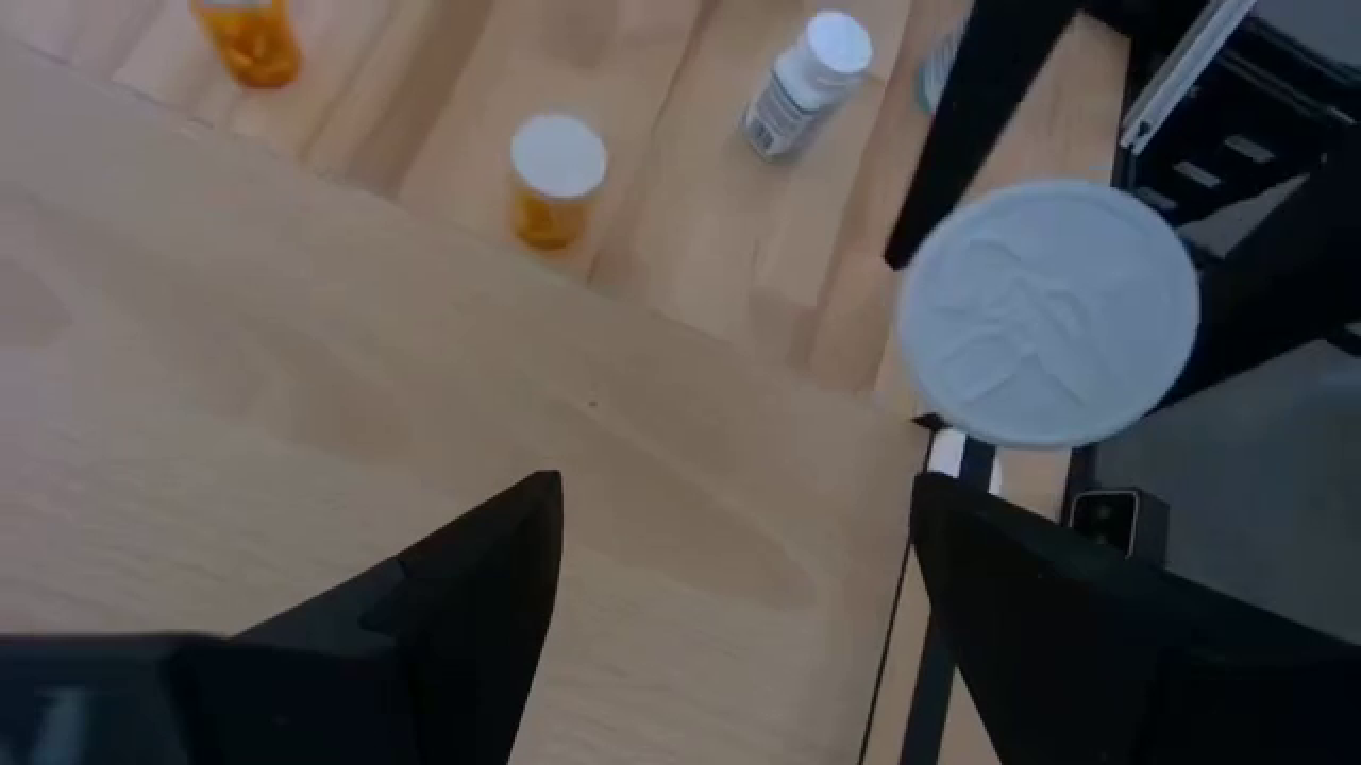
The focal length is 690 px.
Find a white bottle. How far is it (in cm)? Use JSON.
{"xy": [819, 66], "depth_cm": 37.0}
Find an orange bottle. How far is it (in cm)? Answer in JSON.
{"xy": [271, 71], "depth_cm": 35.5}
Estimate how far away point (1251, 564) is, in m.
1.605
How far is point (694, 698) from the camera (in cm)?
21.0
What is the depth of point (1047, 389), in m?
0.099
